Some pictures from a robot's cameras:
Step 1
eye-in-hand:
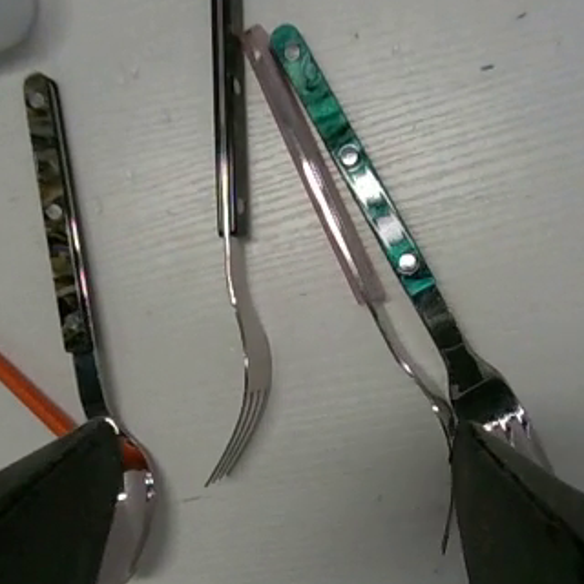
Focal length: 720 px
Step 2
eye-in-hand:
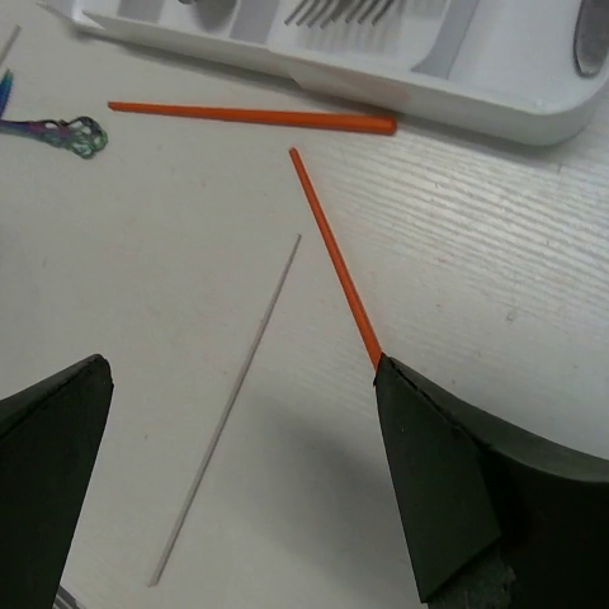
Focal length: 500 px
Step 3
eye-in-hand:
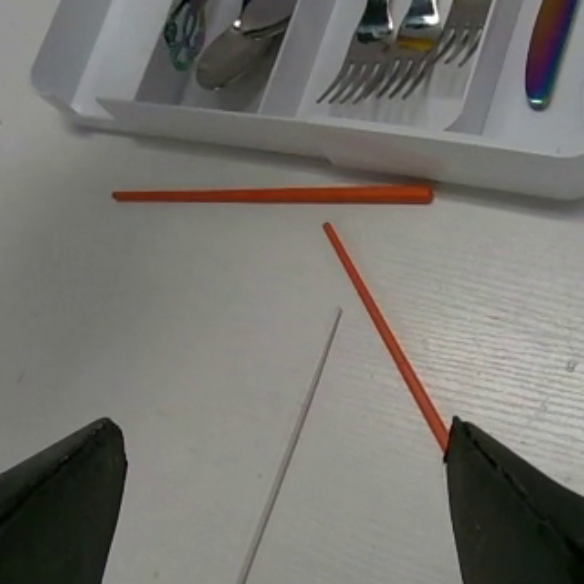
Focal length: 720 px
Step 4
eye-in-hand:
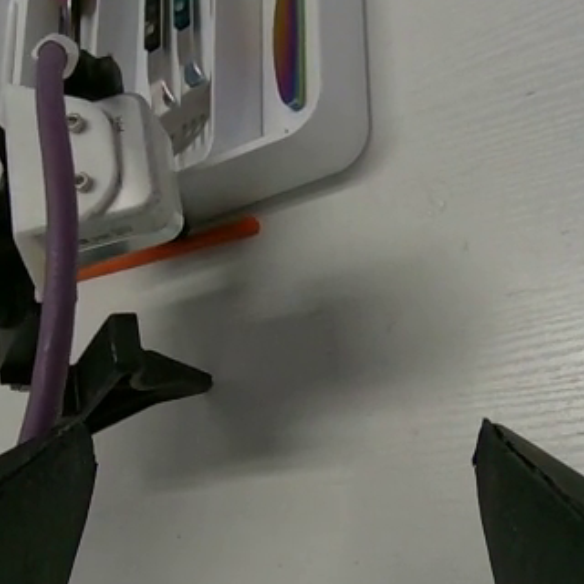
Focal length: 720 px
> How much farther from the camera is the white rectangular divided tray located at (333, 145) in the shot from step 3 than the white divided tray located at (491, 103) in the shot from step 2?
0.16 m
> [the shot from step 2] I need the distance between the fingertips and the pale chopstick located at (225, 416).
~0.15 m
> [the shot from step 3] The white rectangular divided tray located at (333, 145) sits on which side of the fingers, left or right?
Right
